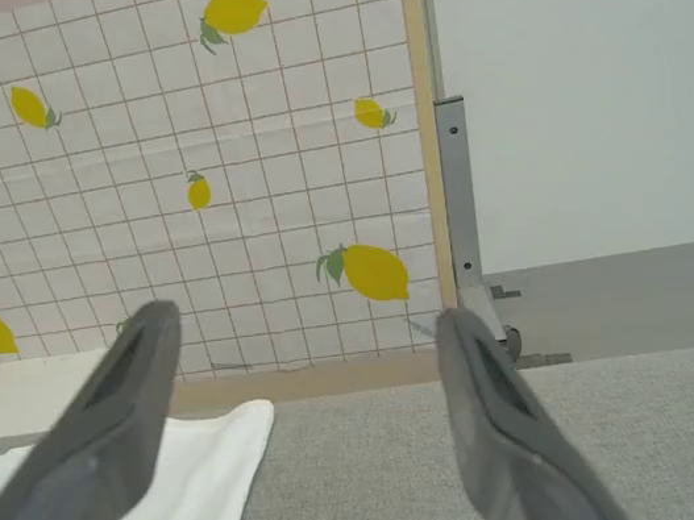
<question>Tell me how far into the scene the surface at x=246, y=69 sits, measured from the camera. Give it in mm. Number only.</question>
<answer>756</answer>
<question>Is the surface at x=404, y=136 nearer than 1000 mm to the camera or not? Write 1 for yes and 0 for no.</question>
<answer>1</answer>
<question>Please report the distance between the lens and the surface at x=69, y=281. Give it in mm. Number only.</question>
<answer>887</answer>
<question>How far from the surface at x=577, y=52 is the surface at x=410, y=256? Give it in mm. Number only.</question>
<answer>379</answer>
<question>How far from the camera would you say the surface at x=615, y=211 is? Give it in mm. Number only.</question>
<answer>1034</answer>
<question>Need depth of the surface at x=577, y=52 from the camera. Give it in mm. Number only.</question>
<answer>932</answer>
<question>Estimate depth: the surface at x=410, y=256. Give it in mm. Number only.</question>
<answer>854</answer>
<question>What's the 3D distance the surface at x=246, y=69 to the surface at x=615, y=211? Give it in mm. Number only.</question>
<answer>614</answer>
